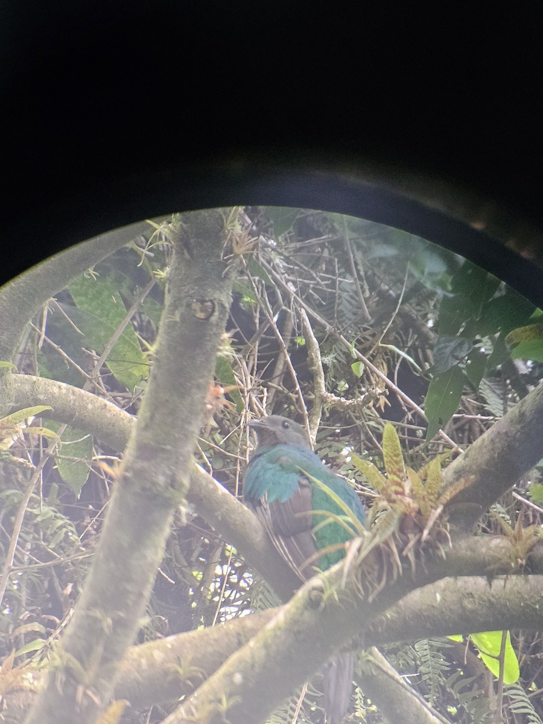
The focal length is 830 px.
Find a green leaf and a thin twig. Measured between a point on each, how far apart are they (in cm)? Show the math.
Green leaf: at (105, 326), depth ≈ 92.6 cm
Thin twig: at (359, 355), depth ≈ 90.9 cm
Offset in the image plane ≈ 28.4 cm
Depth offset = 92.6 - 90.9 = 1.7 cm
Total distance = √(offset in the image plane² + depth offset²) = √(28.4² + 1.7²) = 28.5 cm
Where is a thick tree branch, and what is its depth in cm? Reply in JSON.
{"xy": [200, 481], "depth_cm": 90.4}
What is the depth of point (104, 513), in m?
0.86
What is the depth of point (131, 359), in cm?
92.0
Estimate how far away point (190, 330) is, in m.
0.89
